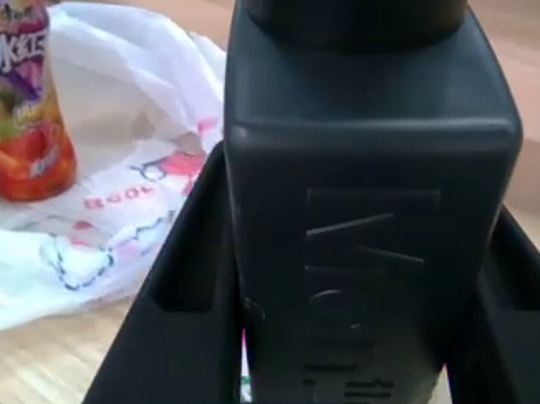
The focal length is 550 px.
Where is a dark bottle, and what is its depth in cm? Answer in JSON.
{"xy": [373, 129], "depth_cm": 6.0}
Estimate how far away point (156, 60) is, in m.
0.486
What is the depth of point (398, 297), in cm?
7.8
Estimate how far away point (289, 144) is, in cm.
6.0
